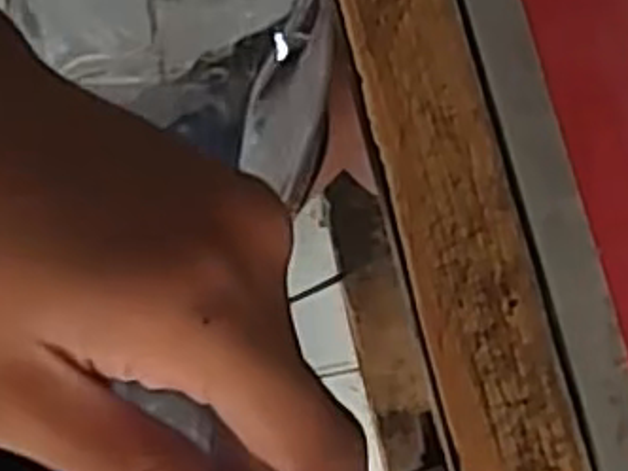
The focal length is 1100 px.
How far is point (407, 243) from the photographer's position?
0.303 metres

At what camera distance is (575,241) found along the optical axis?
0.295 meters

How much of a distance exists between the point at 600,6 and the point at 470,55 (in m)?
0.041

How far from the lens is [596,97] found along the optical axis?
1.011 ft

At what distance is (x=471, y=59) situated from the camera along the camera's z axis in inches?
12.29

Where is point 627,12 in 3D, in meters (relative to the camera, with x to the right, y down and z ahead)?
(0.091, -0.065, 0.311)

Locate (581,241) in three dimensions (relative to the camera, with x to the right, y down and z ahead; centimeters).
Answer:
(7.3, 0.1, 29.4)

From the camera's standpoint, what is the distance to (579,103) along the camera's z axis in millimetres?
309

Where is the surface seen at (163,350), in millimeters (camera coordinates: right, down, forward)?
(-25, 20, 194)

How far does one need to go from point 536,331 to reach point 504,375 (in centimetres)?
1.5

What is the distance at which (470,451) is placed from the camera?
289mm

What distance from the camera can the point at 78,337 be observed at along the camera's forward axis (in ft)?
0.648

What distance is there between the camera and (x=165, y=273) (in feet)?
0.633

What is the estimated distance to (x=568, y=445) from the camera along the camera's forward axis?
0.945 ft
